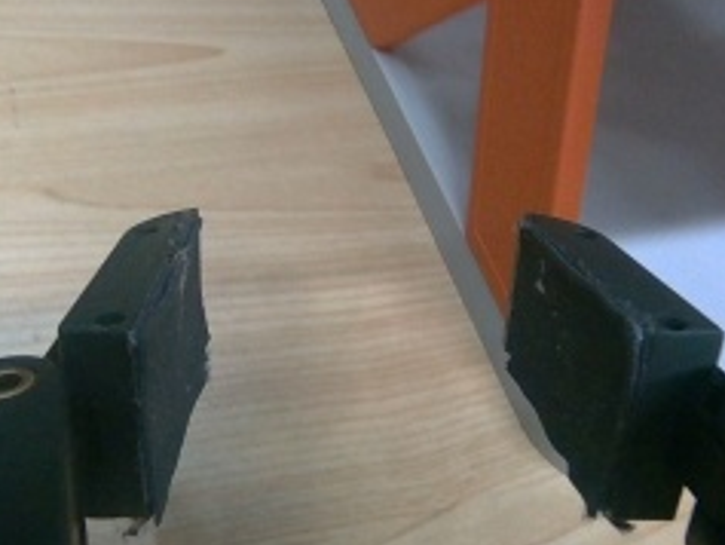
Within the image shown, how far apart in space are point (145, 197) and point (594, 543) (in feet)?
0.436

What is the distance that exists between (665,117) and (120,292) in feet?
0.696

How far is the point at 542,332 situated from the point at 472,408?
71 millimetres

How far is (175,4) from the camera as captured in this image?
0.685 feet

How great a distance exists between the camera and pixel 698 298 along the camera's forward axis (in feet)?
0.629

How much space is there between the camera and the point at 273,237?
171 millimetres

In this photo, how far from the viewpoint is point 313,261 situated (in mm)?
171

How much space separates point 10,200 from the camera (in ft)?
0.506

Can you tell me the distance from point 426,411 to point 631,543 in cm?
5.2

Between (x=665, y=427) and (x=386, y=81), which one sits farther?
(x=386, y=81)

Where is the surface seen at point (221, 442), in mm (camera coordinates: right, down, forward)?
(-30, 36, 140)

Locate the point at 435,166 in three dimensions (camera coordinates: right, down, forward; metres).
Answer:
(0.020, -0.029, 0.186)

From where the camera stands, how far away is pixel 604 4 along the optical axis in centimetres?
12.9

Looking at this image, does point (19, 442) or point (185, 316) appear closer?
point (19, 442)

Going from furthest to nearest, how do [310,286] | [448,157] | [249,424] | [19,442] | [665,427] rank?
[448,157]
[310,286]
[249,424]
[665,427]
[19,442]

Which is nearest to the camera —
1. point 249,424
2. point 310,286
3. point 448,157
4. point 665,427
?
point 665,427

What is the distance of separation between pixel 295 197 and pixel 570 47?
8.0 centimetres

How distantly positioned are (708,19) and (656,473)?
25.5cm

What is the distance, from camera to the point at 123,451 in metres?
0.072

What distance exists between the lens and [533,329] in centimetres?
9.8

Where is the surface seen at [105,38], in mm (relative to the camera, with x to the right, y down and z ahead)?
(-79, -72, 192)

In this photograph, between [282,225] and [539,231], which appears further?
[282,225]

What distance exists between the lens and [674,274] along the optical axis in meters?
0.194
